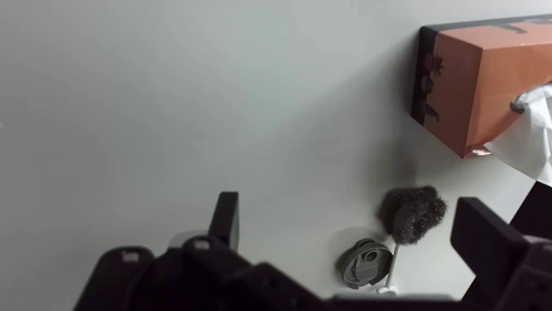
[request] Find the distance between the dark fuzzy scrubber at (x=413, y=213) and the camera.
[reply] 53.8 centimeters, roughly.
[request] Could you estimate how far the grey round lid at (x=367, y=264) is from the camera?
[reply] Roughly 62.8 centimeters from the viewpoint.
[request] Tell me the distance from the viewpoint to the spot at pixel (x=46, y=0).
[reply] Maybe 41.2 centimeters.
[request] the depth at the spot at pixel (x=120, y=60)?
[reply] Roughly 44.9 centimeters.
